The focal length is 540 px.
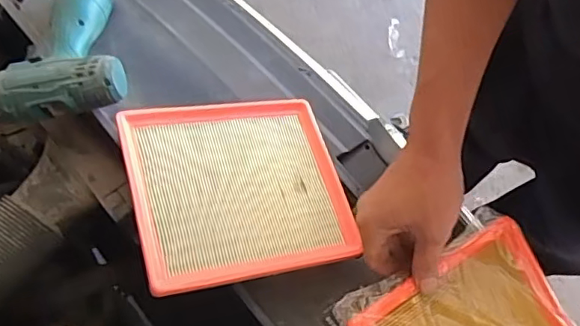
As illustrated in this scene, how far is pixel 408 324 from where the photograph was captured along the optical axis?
46.3cm

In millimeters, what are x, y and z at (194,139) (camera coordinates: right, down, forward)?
(-97, -24, 569)

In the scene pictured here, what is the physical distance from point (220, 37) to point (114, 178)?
22.2 centimetres

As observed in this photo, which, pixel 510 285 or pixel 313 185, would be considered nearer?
pixel 510 285

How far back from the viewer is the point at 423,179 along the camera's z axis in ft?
1.361

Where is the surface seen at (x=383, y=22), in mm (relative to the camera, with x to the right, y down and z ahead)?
(271, -404, 1573)

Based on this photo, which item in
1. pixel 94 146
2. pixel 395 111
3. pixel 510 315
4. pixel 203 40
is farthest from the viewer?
pixel 395 111

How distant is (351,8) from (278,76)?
1003 mm

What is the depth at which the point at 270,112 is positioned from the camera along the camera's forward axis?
602 millimetres

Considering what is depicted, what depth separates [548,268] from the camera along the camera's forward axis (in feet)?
2.833

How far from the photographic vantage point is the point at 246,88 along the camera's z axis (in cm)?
66.2

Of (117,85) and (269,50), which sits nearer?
(117,85)

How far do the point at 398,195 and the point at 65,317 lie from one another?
580mm

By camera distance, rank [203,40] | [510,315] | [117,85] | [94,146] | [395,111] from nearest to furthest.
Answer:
[510,315]
[117,85]
[94,146]
[203,40]
[395,111]

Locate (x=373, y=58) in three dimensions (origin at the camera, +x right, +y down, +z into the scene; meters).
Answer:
(0.235, -0.294, 1.534)

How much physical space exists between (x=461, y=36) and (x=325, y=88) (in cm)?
31.4

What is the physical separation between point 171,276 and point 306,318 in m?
0.143

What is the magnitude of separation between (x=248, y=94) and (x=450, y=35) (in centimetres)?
31.0

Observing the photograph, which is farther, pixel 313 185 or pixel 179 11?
pixel 179 11

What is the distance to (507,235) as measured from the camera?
19.52 inches

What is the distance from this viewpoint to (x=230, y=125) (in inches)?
23.06

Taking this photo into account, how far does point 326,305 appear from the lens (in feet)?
1.751

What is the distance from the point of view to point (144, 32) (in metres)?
0.672
